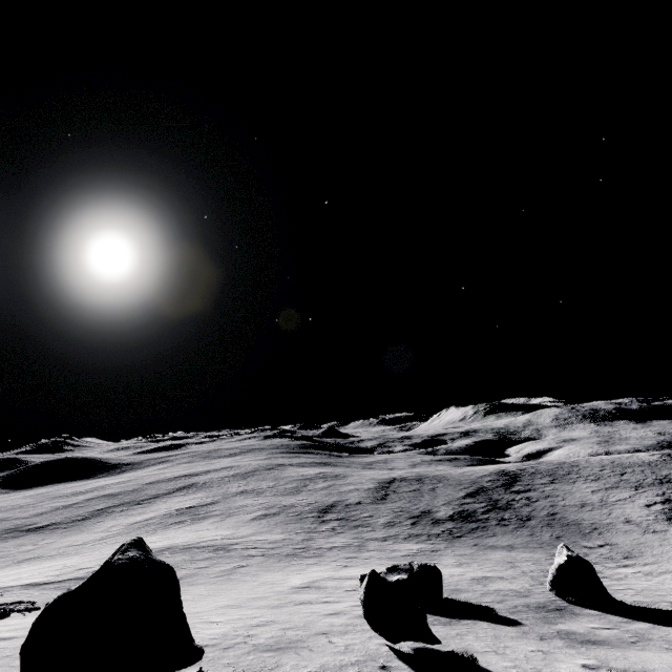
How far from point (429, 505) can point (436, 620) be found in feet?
106

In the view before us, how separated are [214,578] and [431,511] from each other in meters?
27.4

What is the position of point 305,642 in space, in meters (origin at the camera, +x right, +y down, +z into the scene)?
(-0.86, 8.48, 9.31)

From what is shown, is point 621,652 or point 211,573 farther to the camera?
point 211,573

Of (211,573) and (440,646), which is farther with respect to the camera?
(211,573)

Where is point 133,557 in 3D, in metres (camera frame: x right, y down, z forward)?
(-4.48, 4.90, 7.44)

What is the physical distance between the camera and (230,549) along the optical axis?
2577 cm

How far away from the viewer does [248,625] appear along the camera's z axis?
1082 cm

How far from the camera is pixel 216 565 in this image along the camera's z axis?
21.7 meters

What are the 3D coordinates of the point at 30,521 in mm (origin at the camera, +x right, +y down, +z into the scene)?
(-50667, 30784, 55812)

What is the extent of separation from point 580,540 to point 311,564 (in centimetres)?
2421

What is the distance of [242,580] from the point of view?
18.5 meters

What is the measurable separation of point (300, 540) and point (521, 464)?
164ft

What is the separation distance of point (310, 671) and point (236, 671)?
1.61 meters

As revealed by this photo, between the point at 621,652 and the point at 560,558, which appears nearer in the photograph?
the point at 621,652

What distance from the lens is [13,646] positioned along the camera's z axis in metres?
8.96

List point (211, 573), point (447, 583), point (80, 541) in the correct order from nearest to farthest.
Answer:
point (447, 583), point (211, 573), point (80, 541)

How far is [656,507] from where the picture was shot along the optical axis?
35.2 m

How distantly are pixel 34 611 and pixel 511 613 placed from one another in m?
18.9

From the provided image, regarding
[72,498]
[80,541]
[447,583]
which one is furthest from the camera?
[72,498]

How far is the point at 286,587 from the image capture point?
16.9m

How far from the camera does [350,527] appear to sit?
3428 cm

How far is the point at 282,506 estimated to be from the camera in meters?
44.7
